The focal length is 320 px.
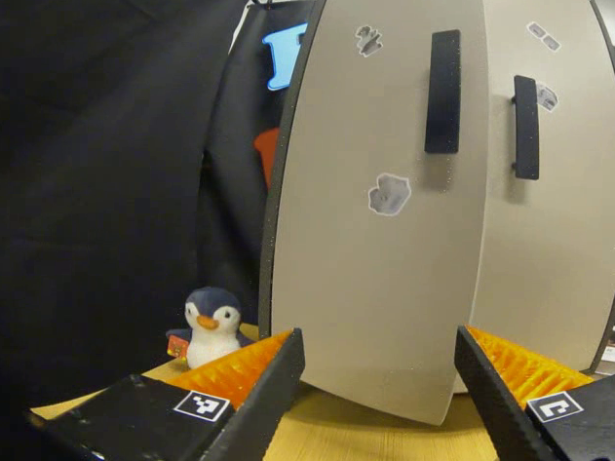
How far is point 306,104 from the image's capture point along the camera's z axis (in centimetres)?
40.6

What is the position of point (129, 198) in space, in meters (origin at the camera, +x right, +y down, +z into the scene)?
(-0.529, -0.083, 0.807)

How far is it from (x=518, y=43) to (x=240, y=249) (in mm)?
1029

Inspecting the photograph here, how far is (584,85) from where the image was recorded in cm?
26.0

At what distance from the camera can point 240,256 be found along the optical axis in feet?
3.61

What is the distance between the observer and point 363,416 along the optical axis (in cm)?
43.7

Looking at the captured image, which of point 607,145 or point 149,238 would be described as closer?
point 607,145

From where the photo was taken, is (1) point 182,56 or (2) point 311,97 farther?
(1) point 182,56

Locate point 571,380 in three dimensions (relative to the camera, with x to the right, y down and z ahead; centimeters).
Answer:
(8.9, 6.9, 7.2)

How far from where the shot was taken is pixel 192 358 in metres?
0.58

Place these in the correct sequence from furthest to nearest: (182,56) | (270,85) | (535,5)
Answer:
(270,85)
(182,56)
(535,5)

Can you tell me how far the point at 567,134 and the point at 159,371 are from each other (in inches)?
34.99

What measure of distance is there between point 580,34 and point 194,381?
618 millimetres

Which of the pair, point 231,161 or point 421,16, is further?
point 231,161

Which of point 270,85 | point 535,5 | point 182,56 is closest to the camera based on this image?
point 535,5

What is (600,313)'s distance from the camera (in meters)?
0.30

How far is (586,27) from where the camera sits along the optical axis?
0.24 meters

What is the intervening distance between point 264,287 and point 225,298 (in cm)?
15.5

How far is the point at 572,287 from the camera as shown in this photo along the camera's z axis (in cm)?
29.8

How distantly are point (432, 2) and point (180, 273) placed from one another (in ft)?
3.55

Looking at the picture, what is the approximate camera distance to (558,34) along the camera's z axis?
0.840ft

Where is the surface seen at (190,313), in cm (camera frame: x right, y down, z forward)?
(-23.4, 18.2, 56.4)

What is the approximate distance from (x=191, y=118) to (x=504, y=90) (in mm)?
986
